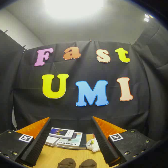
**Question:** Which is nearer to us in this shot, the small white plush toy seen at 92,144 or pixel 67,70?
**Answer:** Looks like the small white plush toy seen at 92,144.

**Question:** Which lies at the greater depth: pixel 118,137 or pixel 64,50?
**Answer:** Pixel 64,50 is the more distant one.

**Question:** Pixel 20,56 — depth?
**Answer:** About 35.3 inches.

